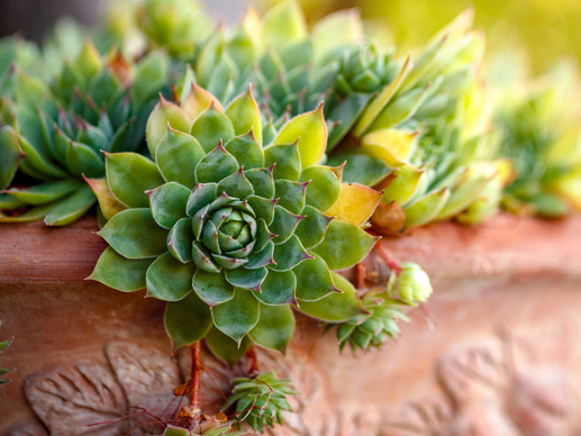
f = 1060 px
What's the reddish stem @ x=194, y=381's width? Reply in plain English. Side to side, the width of the reddish stem @ x=194, y=381 is about 0.003 meters.
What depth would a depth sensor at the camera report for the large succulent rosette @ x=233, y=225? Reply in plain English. The range from the camera to the large succulent rosette @ x=233, y=225 is 0.317 meters.
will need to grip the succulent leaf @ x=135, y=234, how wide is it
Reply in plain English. The succulent leaf @ x=135, y=234 is approximately 0.015 meters in width.
